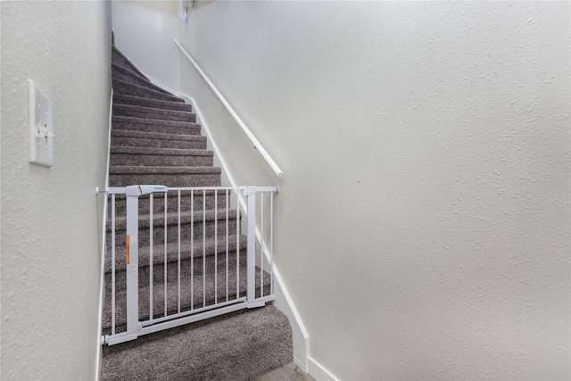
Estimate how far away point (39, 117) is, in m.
0.417
